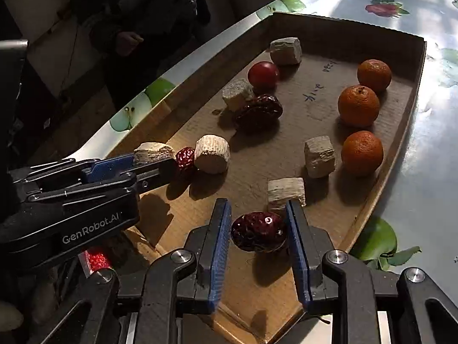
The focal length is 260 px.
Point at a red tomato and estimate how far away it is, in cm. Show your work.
Position in the image: (262, 74)
Edge pixels: (247, 75), (278, 75)
Apparent size = 278 − 247 = 31 px
Real size ≈ 3.1 cm
Depth = focal length × real size ÷ apparent size = 260 × 3.1 ÷ 31 = 26.0 cm
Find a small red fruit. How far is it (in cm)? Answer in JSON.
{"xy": [186, 156], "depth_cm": 21.2}
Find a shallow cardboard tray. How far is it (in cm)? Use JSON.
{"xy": [259, 306], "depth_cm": 13.7}
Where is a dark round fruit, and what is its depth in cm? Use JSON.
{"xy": [257, 231], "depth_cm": 11.2}
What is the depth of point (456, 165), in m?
0.160
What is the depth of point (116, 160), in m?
0.183
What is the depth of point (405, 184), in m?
0.166
